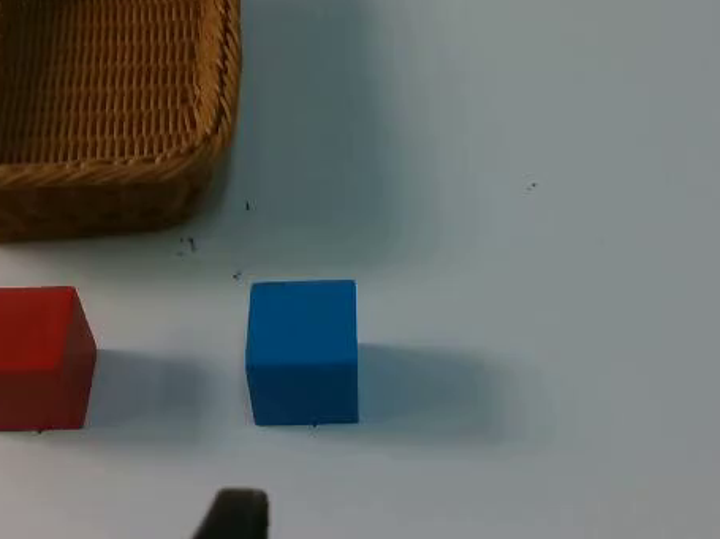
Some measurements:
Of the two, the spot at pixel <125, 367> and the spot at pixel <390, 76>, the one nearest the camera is the spot at pixel <125, 367>.
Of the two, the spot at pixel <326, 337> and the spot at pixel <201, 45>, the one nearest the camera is the spot at pixel <326, 337>.
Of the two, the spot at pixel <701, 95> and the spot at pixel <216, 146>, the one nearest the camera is the spot at pixel <216, 146>.
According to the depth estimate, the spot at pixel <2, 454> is 448 mm from the camera.
